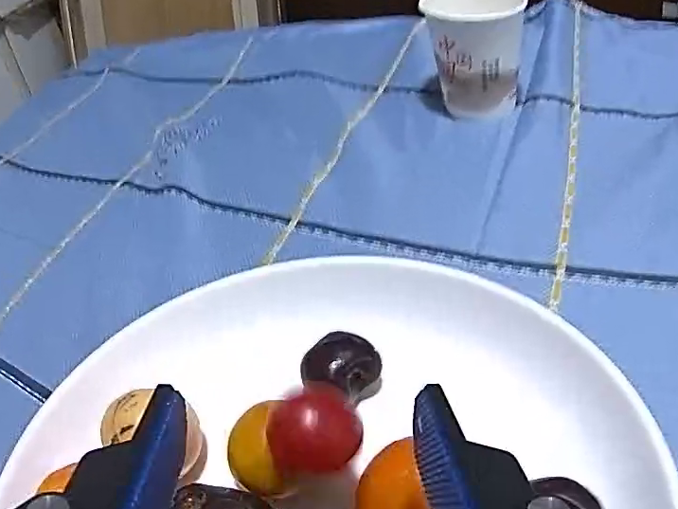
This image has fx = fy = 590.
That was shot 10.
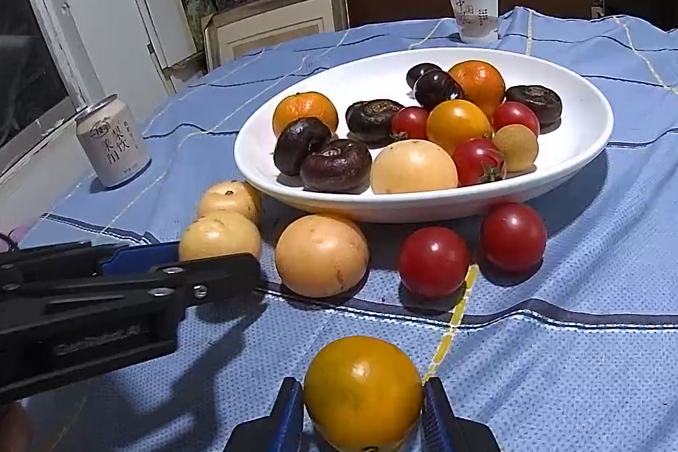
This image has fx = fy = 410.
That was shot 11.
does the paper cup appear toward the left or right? right
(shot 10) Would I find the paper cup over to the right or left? right
